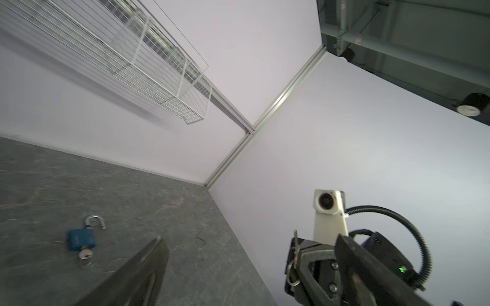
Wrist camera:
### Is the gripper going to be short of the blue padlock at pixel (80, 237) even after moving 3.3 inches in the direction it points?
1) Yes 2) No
1

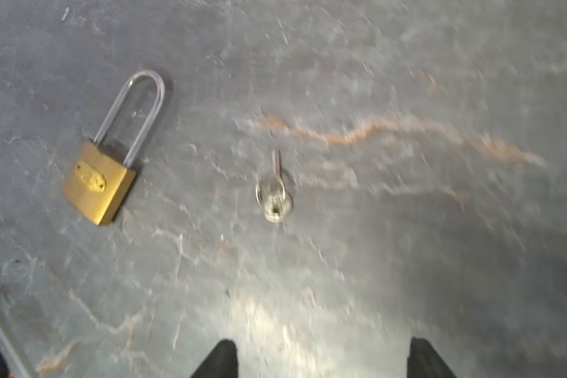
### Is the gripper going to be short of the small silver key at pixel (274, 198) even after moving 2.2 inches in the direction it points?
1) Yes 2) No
1

